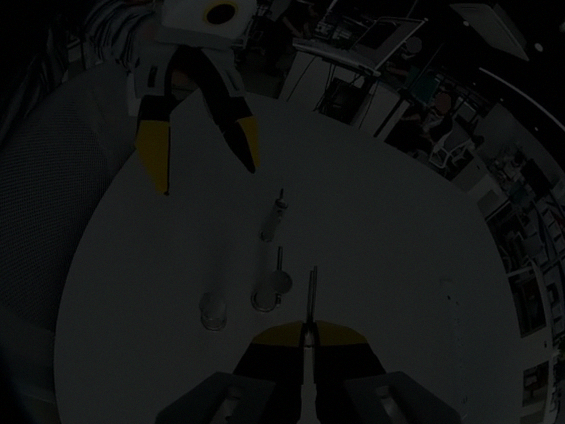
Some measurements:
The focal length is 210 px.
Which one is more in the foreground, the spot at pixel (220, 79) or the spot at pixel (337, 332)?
The spot at pixel (337, 332).
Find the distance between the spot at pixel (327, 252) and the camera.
27.2 cm.
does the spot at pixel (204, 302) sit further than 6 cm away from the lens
Yes.
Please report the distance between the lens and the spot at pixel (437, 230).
40.9 cm.
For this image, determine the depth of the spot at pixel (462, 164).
254.9 cm.
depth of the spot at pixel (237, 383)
5.0 cm.
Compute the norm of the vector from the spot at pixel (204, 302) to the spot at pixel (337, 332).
9.3 cm.
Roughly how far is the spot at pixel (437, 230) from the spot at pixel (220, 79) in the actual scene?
51.5 cm.
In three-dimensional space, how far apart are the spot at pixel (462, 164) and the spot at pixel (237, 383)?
399.0 cm.
